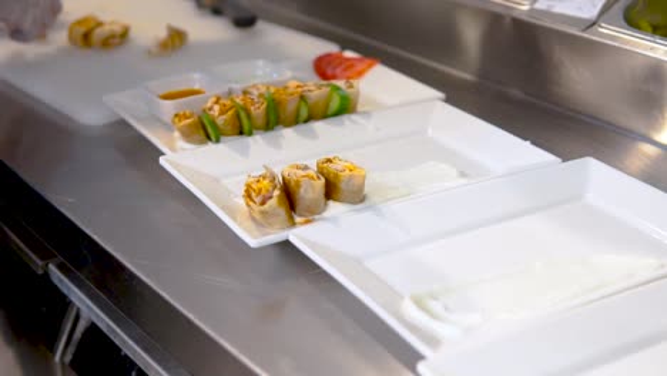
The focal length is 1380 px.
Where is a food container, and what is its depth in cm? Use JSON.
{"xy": [181, 84], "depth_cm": 137.0}
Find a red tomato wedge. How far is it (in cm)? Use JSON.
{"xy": [342, 66], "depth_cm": 142.4}
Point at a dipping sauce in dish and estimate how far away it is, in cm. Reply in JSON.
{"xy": [181, 93], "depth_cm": 133.7}
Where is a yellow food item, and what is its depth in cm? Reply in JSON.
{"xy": [268, 201], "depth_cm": 109.9}
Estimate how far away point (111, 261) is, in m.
1.105
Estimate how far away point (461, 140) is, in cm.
126.9
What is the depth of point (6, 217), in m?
1.249
